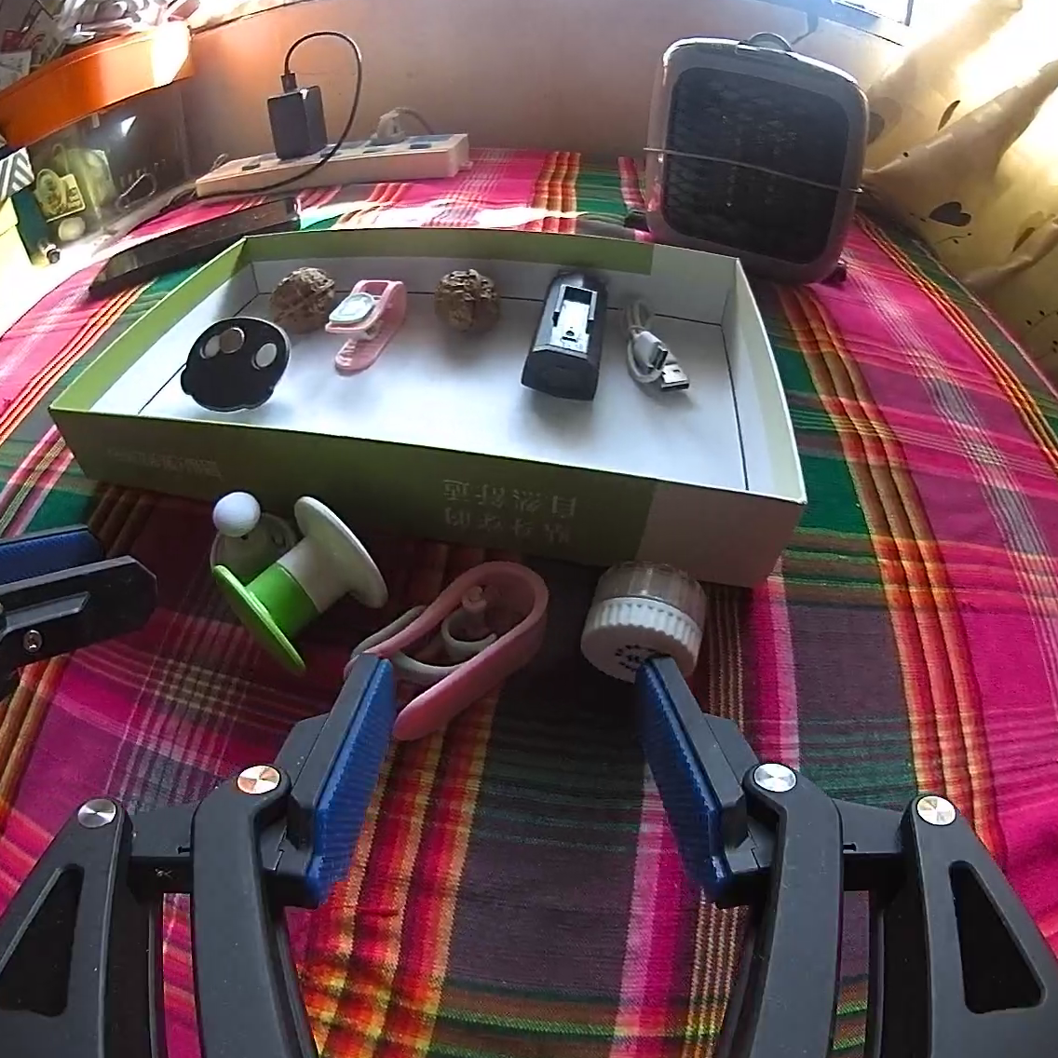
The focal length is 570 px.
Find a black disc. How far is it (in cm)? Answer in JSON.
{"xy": [234, 359], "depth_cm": 19.5}
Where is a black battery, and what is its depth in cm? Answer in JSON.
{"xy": [566, 335], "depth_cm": 19.1}
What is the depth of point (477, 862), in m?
0.11
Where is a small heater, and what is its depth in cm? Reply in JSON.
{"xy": [755, 149], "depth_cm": 22.5}
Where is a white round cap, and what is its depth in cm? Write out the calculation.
Pixel: (640, 616)
Edges: (587, 612), (702, 635)
Span in pixels = sqrt((702 - 587)^2 + (635 - 612)^2) = 117 px
Real span: about 2.6 cm
Depth = focal length * real span / span in pixels = 570 * 2.6 / 117 = 12.7 cm
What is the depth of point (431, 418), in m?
0.20
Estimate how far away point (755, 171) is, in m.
0.23
